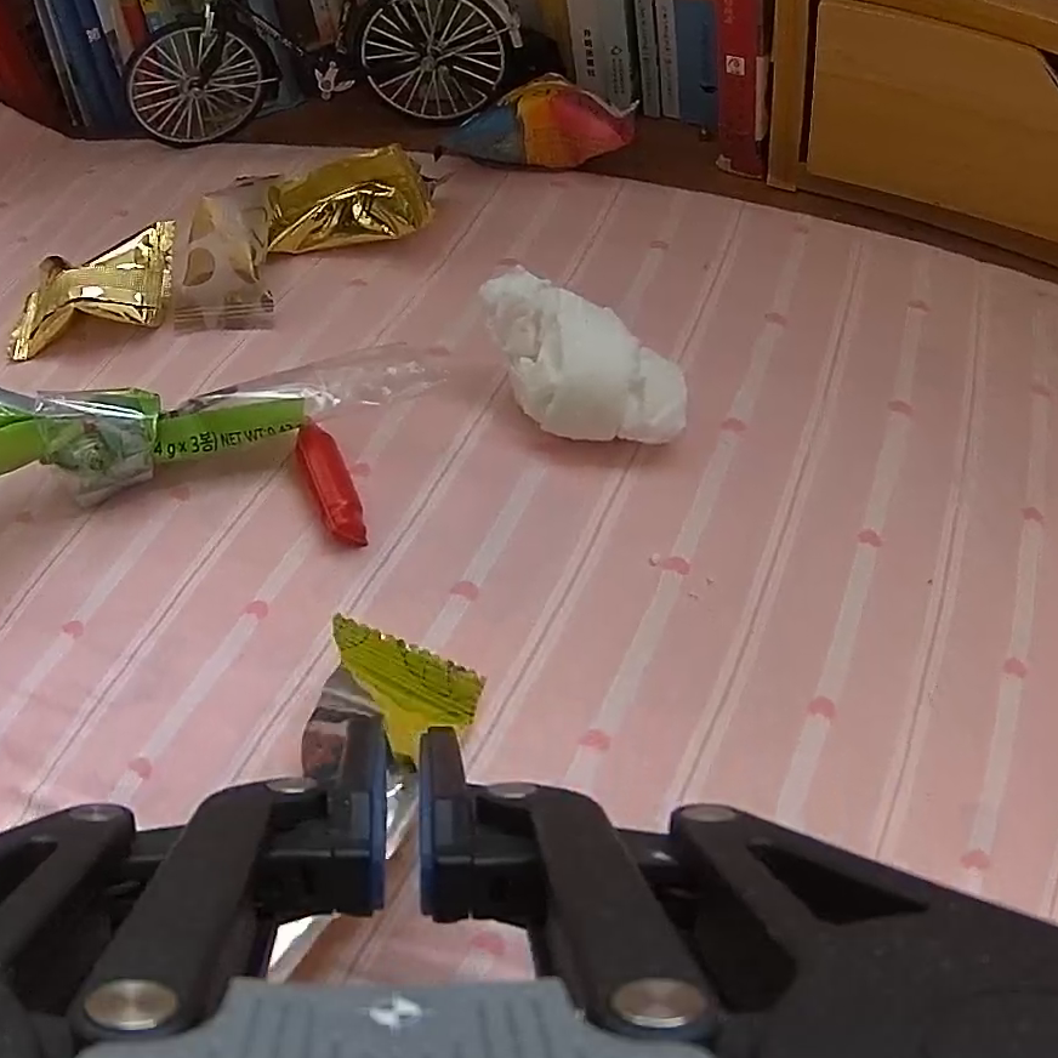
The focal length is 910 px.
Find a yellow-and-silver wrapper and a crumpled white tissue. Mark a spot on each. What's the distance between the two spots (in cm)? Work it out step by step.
Yellow-and-silver wrapper: at (409, 682), depth ≈ 15.8 cm
Crumpled white tissue: at (592, 359), depth ≈ 22.7 cm
Gap in the image plane ≈ 8.5 cm
Depth gap = 22.7 - 15.8 = 6.9 cm
Total distance = √(gap in the image plane² + depth gap²) = √(8.5² + 6.9²) = 10.9 cm
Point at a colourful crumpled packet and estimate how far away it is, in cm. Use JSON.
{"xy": [542, 123], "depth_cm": 31.1}
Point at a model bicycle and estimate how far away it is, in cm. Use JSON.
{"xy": [313, 38], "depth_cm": 37.5}
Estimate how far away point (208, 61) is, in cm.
36.8
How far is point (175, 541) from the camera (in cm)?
24.6
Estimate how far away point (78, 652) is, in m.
0.229
